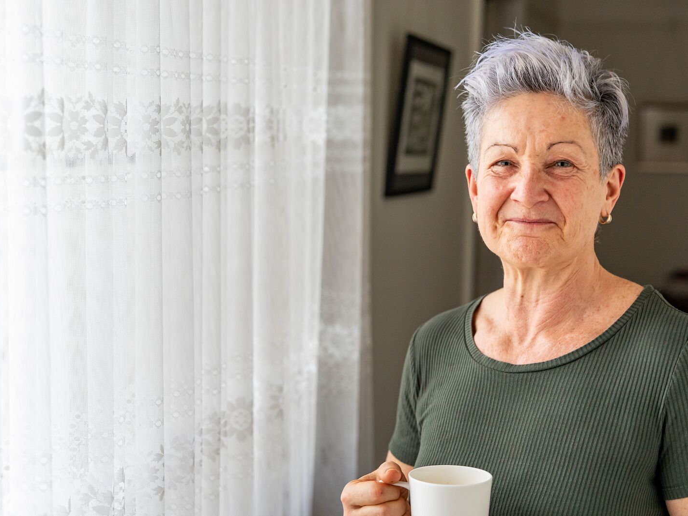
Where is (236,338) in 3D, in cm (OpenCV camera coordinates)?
(-21, 16, 144)

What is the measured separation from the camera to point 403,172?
101 inches

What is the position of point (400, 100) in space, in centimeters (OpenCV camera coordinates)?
(19, -54, 245)

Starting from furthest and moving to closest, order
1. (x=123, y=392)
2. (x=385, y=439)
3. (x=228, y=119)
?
(x=385, y=439), (x=228, y=119), (x=123, y=392)

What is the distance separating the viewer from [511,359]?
110cm

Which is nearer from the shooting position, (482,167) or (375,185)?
(482,167)

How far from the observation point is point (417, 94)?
8.42ft

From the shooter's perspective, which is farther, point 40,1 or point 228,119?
point 228,119

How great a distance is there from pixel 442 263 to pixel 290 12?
181 centimetres

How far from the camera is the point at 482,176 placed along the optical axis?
1085 millimetres

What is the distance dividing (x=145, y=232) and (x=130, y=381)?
239 millimetres

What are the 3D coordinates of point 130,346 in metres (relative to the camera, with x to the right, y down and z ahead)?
(-0.34, 0.14, 1.14)

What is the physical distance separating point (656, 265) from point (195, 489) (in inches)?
97.7

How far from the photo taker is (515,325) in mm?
1134

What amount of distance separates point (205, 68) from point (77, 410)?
63 centimetres

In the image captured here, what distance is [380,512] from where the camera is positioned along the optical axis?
95 cm

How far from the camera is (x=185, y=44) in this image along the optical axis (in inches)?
48.1

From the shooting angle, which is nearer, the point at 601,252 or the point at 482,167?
the point at 482,167

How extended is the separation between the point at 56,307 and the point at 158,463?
347mm

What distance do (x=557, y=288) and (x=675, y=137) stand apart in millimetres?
2303

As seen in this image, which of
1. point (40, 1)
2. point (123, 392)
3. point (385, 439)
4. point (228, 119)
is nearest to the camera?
point (40, 1)

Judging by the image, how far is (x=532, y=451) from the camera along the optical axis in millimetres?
1004

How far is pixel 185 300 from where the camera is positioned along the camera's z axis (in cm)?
126
